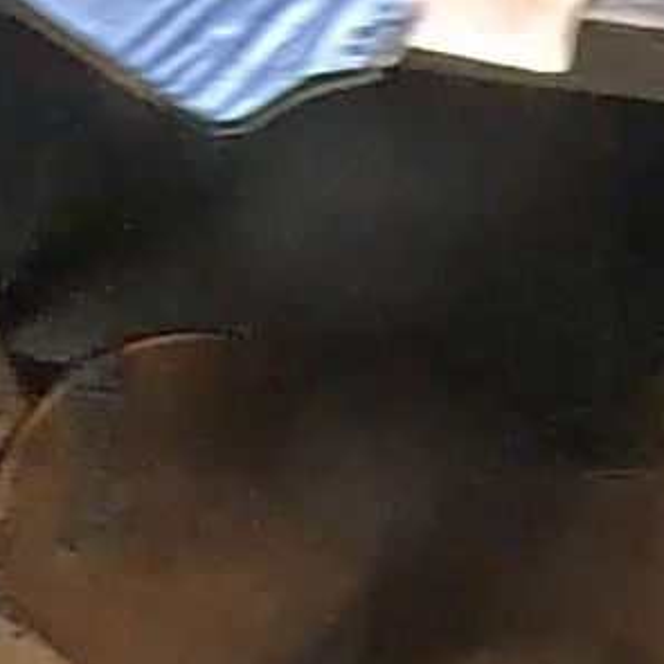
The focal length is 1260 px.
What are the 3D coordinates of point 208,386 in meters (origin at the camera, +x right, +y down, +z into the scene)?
(-0.117, 0.051, 1.209)

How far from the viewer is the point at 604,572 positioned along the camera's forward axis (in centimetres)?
151.2

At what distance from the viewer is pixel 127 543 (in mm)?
1140

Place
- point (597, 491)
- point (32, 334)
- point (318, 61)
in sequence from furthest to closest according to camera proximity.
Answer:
point (597, 491), point (32, 334), point (318, 61)

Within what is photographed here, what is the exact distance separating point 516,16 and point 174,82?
0.794 ft

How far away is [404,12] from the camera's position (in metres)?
0.835

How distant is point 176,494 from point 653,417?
0.683 metres

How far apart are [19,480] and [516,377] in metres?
0.714

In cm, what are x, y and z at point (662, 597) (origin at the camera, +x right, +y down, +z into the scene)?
(39.4, 31.7, 148.0)

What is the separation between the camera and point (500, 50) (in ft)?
2.707

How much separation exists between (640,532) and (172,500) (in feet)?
2.103

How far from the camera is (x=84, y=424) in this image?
1.191 m

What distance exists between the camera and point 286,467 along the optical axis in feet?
3.911

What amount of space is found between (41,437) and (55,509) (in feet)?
0.228

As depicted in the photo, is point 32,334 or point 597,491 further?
point 597,491

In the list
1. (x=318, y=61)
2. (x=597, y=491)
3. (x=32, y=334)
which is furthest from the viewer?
(x=597, y=491)

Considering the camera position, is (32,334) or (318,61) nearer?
(318,61)

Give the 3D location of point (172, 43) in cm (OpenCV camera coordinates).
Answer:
(-10.4, -18.8, 82.4)

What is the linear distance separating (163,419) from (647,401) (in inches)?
26.74

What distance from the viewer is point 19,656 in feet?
4.674

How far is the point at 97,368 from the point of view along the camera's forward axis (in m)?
1.199

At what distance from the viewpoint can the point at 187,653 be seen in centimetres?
107.0
